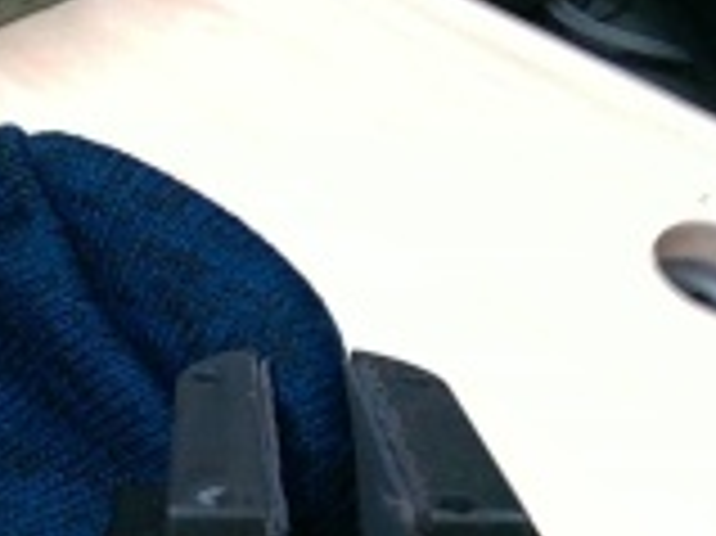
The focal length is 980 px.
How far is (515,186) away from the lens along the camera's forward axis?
38.0 centimetres

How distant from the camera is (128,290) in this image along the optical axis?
0.331ft

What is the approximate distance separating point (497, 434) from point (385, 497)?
220mm

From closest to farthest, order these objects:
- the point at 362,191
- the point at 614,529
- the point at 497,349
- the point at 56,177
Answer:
the point at 56,177 < the point at 614,529 < the point at 497,349 < the point at 362,191

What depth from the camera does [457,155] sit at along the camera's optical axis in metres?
0.39

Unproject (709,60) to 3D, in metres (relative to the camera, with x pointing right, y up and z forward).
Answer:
(0.551, 0.326, 1.705)

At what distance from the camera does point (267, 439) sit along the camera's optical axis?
8.1 centimetres

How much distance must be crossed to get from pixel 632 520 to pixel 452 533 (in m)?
0.23

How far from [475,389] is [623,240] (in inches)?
3.81

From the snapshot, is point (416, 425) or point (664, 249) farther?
point (664, 249)

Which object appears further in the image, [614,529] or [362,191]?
[362,191]

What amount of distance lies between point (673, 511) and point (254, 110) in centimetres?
20.9

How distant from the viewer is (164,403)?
96 millimetres

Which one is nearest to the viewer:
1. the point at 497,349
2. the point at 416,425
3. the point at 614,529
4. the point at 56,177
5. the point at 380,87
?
the point at 416,425

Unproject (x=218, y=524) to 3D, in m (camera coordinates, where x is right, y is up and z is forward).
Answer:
(-0.010, -0.019, 0.069)

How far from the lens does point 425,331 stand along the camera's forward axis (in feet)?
1.05

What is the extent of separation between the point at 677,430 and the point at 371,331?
0.10 metres

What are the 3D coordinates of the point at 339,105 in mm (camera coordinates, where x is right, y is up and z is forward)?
(-9, 63, 398)

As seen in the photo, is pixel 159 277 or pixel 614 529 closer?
pixel 159 277

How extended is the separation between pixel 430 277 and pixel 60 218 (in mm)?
236

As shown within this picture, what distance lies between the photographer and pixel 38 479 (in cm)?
9.4

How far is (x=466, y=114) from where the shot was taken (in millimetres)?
408

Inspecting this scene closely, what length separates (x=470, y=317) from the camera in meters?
0.33
